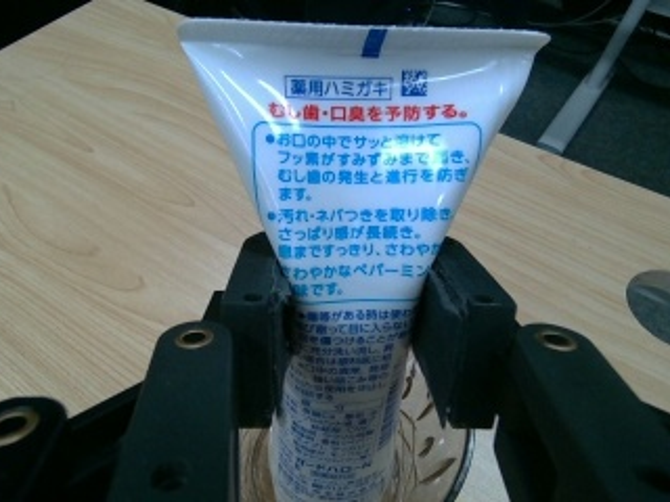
viewer distance to the toothpaste tube @ column 361, row 176 - 8.2cm
foreground pick, the spot at column 604, row 327 vs the spot at column 557, row 26 - the spot at column 604, row 327
depth order the spot at column 591, row 295 vs the spot at column 220, row 105 - farther - the spot at column 591, row 295
the spot at column 606, row 262 to the toothpaste tube @ column 361, row 176 straight line - 24.7cm
estimated depth of the spot at column 606, row 262 - 27.4cm
estimated depth of the spot at column 629, row 116 - 135.4cm
